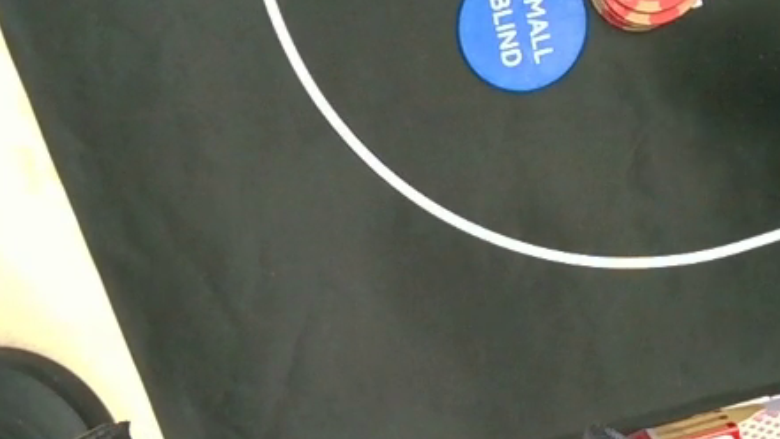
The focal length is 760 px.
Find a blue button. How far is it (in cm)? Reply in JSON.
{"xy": [524, 20], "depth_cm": 28.7}
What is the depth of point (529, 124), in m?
0.299
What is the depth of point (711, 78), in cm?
29.0
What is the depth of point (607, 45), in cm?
29.0
